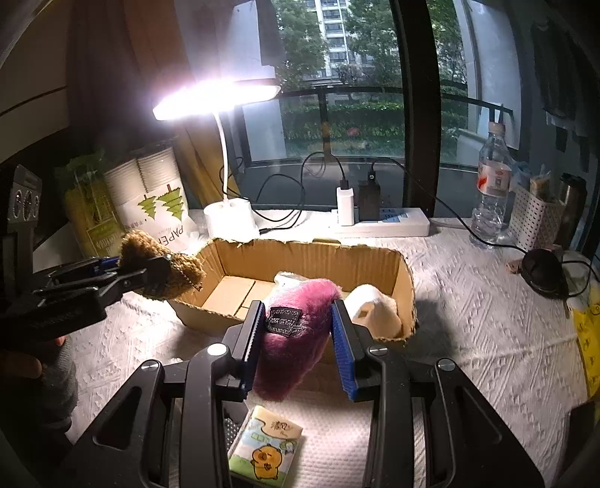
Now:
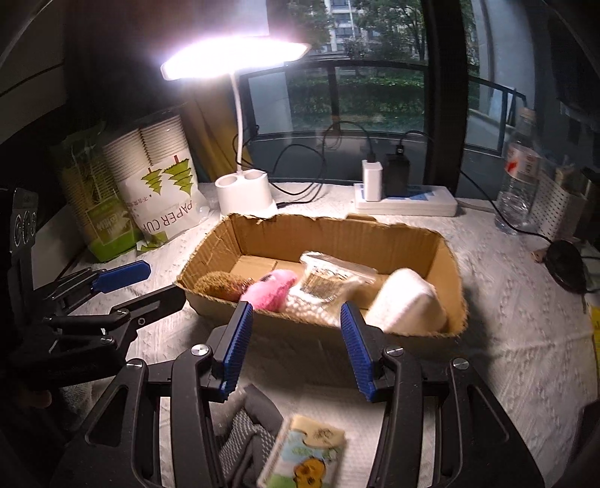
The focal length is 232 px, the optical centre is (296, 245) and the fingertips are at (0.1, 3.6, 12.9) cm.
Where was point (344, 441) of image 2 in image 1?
[301, 436]
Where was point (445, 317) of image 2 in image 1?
[400, 326]
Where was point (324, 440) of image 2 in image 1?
[281, 431]
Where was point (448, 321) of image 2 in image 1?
[402, 329]
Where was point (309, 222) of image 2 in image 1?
[281, 246]
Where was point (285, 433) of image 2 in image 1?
[247, 421]
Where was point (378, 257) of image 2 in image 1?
[344, 275]
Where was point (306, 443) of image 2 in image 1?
[264, 431]
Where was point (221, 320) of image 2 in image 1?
[206, 329]
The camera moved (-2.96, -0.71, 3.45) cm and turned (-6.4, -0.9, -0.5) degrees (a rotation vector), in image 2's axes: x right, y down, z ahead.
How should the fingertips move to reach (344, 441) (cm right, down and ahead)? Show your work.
Same point in image 1: (301, 436)
Lens distortion: too large to triangulate
Estimated depth ≈ 12.5 cm
Right of the camera ≈ 3.6 cm
Down from the camera ≈ 14.7 cm
Offset = (right, down, depth) − fingertips = (3.6, 14.7, 12.5) − (0.1, 3.6, 12.9) = (3.5, 11.1, -0.4) cm
If I closed now, would that point be between the fingertips? no
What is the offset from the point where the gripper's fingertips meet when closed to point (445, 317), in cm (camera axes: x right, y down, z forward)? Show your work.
Same point in image 1: (400, 326)
Lens distortion: too large to triangulate
Estimated depth ≈ 15.9 cm
Right of the camera ≈ 12.6 cm
Down from the camera ≈ 6.1 cm
Offset = (right, down, depth) − fingertips = (12.6, 6.1, 15.9) − (0.1, 3.6, 12.9) = (12.5, 2.5, 3.0) cm
If I closed now, would that point be between the fingertips? no
